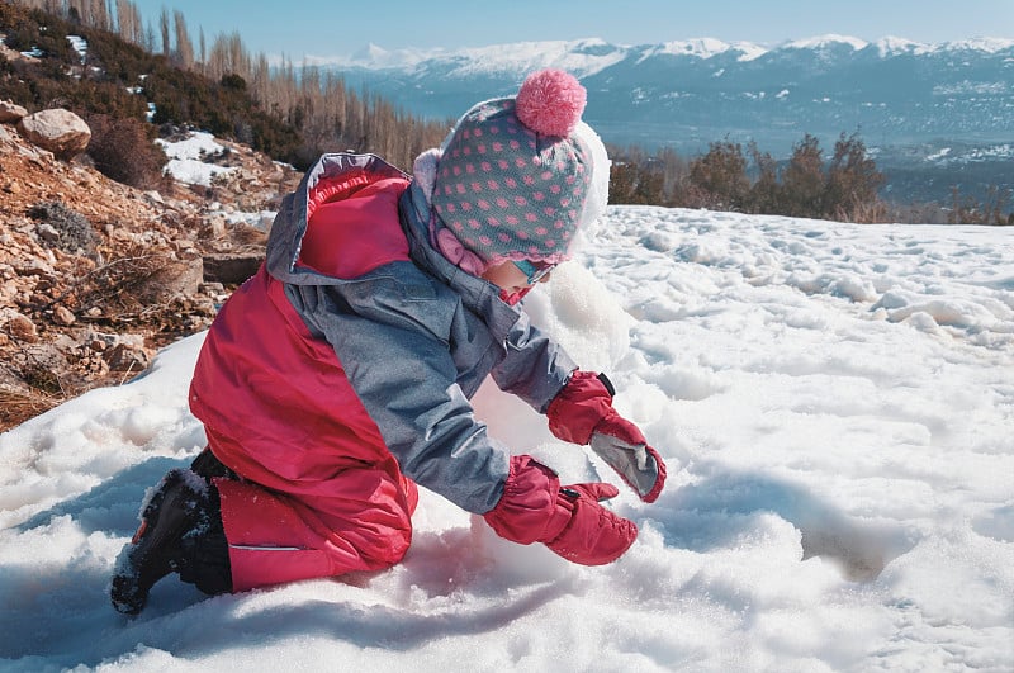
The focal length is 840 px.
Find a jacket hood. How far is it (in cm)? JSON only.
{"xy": [307, 203], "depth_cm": 98.4}
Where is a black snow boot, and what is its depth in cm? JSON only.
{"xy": [165, 538], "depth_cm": 101.3}
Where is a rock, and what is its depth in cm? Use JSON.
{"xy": [56, 132], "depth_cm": 393.2}
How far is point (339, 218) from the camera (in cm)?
99.0
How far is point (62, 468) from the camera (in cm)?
134.1
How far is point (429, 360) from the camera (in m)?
0.94
